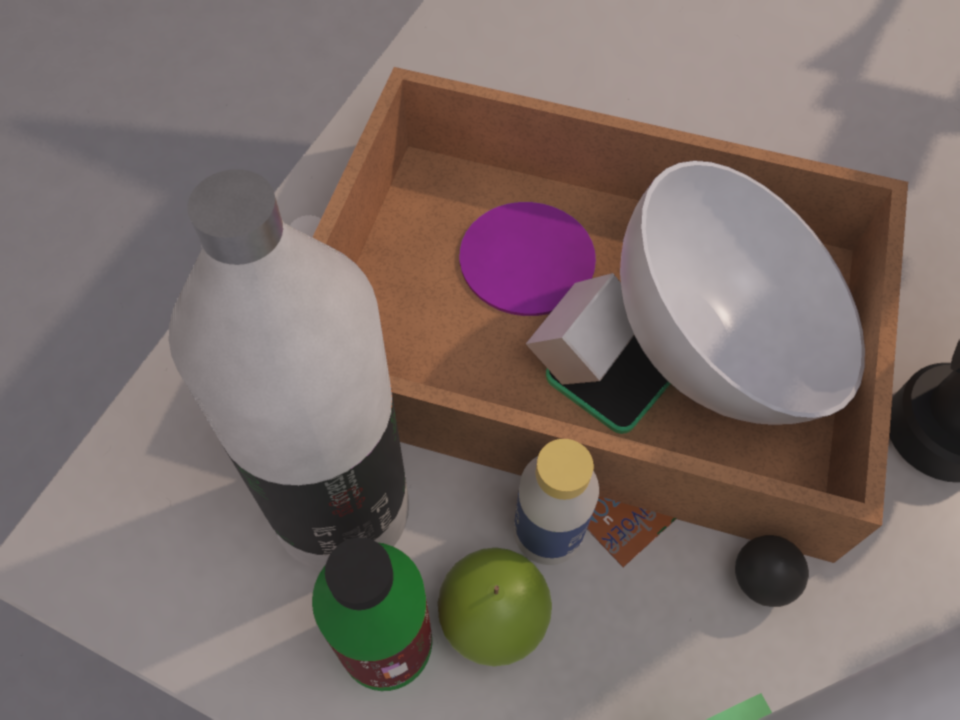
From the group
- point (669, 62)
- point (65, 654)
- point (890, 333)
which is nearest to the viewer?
point (890, 333)

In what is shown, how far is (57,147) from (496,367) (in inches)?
56.25

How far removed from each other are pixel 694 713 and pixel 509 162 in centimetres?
42.2

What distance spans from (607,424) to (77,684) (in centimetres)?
100.0

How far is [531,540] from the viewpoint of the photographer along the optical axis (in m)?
0.532

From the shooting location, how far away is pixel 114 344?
1.507 metres

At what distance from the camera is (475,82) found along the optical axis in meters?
0.766

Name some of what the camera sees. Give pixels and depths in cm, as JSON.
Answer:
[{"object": "bottle", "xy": [374, 613], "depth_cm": 41.2}]

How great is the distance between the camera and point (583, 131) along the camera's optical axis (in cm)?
65.6

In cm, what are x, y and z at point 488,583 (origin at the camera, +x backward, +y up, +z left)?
(-49.6, -12.5, -0.5)

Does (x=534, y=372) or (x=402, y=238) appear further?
(x=402, y=238)

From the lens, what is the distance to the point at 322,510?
45.6 cm

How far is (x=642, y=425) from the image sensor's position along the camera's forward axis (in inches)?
23.93

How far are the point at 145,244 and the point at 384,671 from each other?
4.331 feet

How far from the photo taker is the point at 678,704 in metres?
0.524

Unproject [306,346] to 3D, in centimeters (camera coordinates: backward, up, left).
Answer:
(-34.5, 0.5, 6.7)

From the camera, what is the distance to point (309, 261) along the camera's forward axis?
340 millimetres

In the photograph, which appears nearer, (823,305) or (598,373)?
(598,373)
